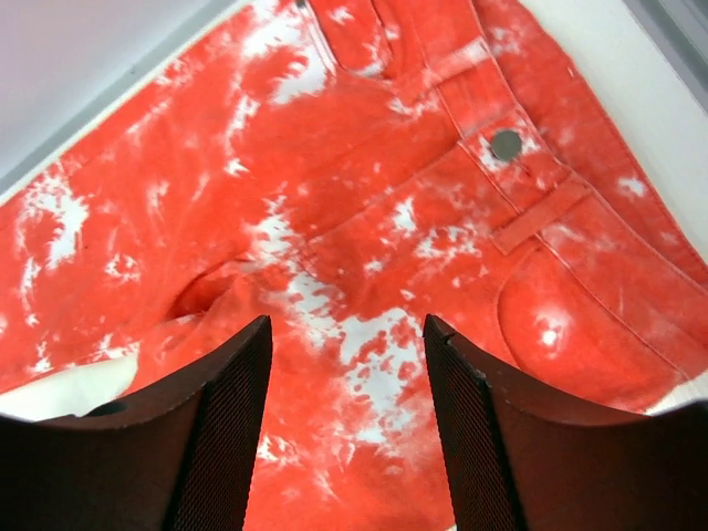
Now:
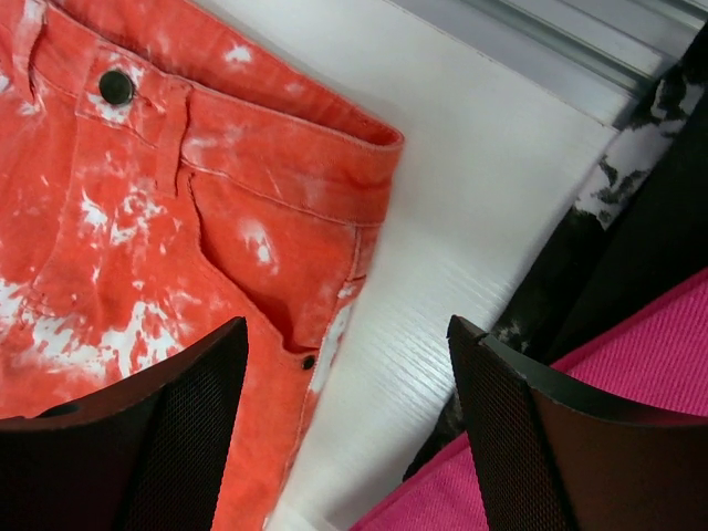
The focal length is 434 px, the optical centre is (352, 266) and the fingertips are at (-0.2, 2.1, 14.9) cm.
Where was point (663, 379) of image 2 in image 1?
out of view
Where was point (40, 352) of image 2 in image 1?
[291, 302]
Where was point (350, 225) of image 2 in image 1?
[681, 372]
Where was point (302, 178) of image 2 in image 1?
[655, 314]
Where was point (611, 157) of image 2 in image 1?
out of view
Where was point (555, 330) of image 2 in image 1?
out of view
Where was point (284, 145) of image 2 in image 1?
[651, 280]
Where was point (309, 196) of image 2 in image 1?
[653, 330]
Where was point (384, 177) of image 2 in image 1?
out of view
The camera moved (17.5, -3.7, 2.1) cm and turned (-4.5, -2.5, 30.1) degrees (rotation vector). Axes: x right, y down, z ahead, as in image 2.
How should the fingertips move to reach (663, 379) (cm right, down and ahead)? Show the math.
Match in image 1: out of view, so can't triangulate
Depth ≈ 13.7 cm
Right of the camera ≈ 10.0 cm
Down from the camera ≈ 3.6 cm
From the fingertips = (right, down, depth) - fingertips = (10.0, 3.6, 13.7) - (-0.2, 2.1, 14.9) = (10.2, 1.5, -1.2) cm
Would the fingertips close on that exact spot? no
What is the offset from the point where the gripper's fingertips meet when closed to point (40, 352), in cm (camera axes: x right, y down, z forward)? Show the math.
Match in image 1: (291, 302)
Lens distortion: small
Without the rotation = (291, 302) rotated by (4.5, 2.5, -30.1) degrees = (327, 290)
Parallax in x = 327 - 40 = 287 px
Pixels from centre = 327 - 352 = -25 px
Depth = (focal length × move right - pixels from centre × move ahead) / parallax = (434 × 17.5 - (-25) × 2.1) / 287 = (7595 - (-52.5)) / 287 = 7647.5 / 287 = 26.6 cm
Right of the camera ≈ -19.4 cm
Down from the camera ≈ 5.4 cm
From the fingertips = (right, down, depth) - fingertips = (-19.4, 5.4, 26.6) - (-0.2, 2.1, 14.9) = (-19.2, 3.3, 11.7) cm
Would the fingertips close on that exact spot? no
